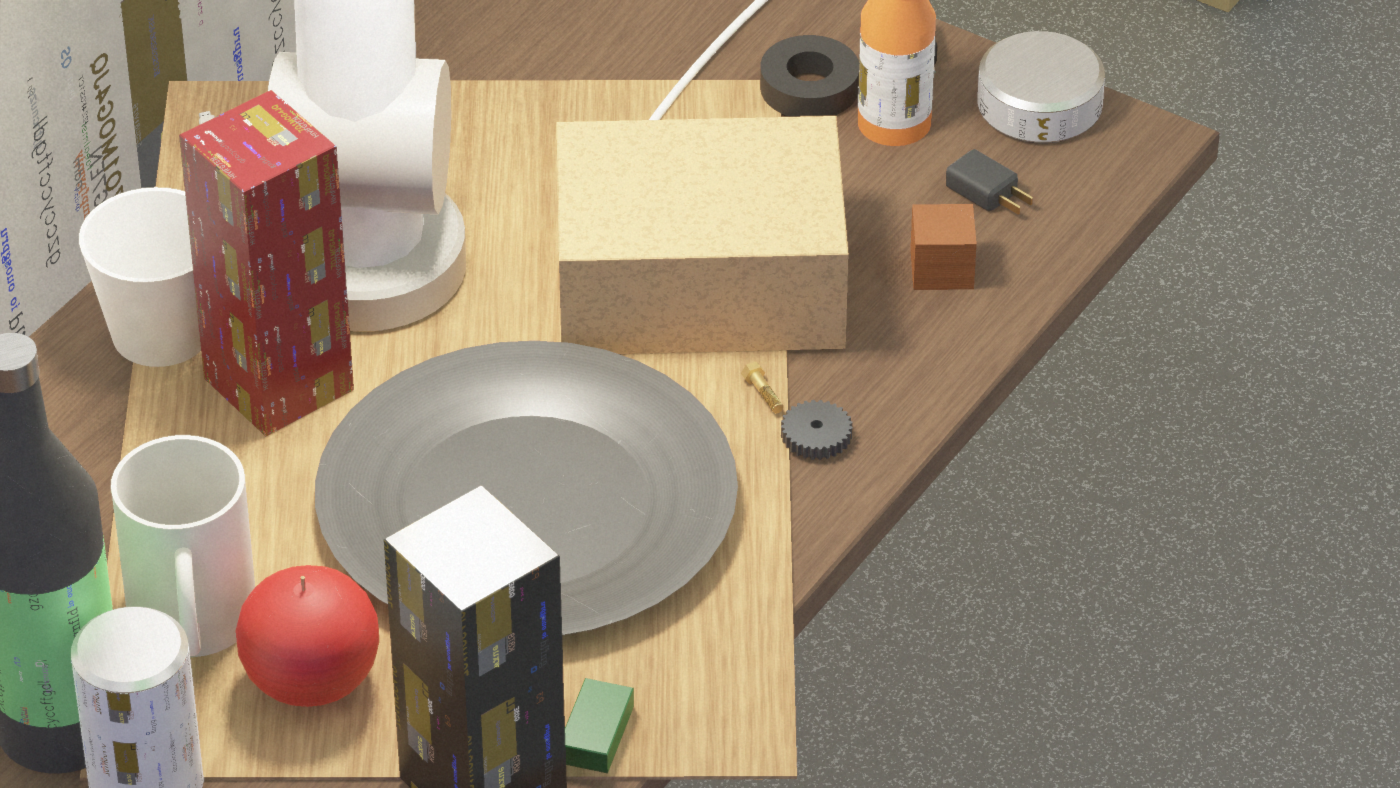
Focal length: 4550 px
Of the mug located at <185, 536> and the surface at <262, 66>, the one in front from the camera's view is the mug located at <185, 536>.
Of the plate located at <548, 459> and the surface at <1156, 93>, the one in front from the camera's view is the plate located at <548, 459>.
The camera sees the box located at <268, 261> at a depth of 2.77 metres.
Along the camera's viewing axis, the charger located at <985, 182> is 3.01 metres out.
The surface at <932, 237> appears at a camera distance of 2.94 metres.
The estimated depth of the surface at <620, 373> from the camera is 2.88 metres.
